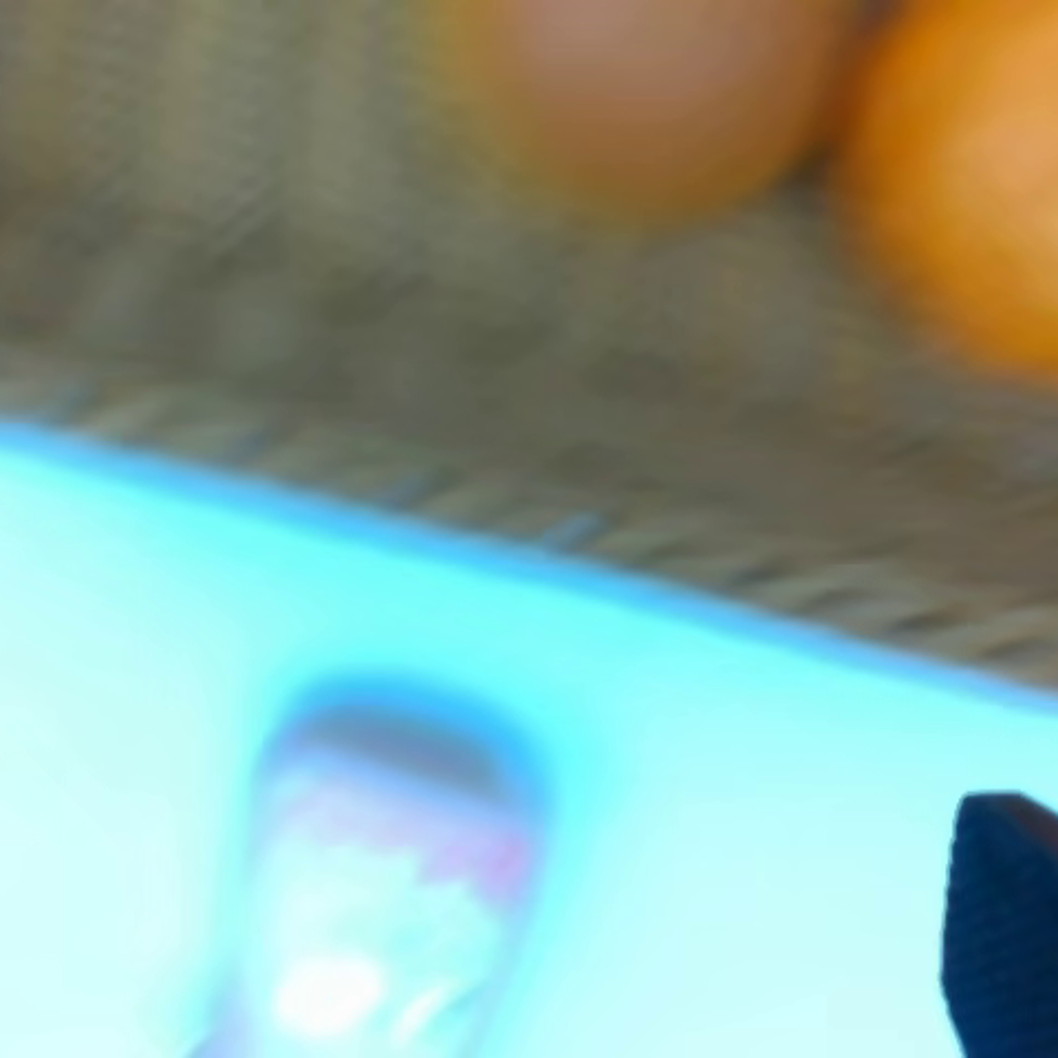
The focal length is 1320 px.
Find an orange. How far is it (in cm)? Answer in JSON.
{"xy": [640, 111], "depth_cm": 22.1}
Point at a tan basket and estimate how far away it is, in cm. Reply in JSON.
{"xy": [190, 230], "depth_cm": 24.4}
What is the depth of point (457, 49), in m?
0.240
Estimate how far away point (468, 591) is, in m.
0.273
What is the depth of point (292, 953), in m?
0.265
